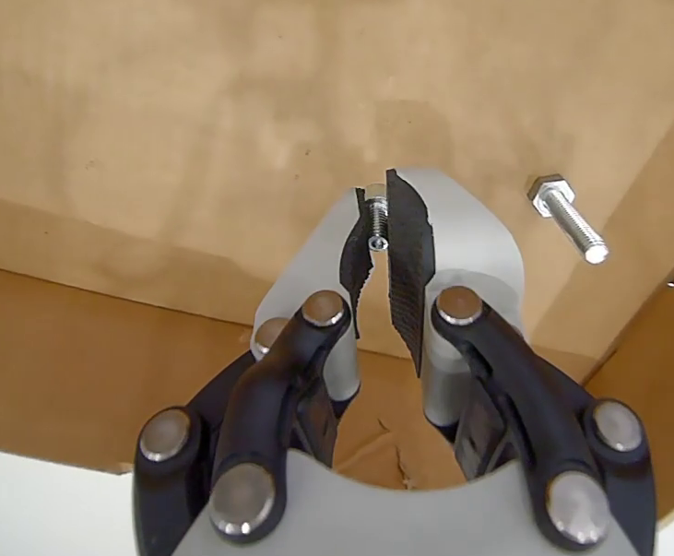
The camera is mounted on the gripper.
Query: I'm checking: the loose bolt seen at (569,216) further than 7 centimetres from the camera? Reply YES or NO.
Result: YES
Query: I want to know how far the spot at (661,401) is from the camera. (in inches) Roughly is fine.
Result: around 6 inches
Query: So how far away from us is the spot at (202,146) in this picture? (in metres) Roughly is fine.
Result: around 0.15 metres
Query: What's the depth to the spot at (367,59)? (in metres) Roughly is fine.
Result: around 0.12 metres
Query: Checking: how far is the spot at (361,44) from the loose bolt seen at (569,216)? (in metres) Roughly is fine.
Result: around 0.08 metres
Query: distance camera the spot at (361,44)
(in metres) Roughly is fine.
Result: around 0.12 metres
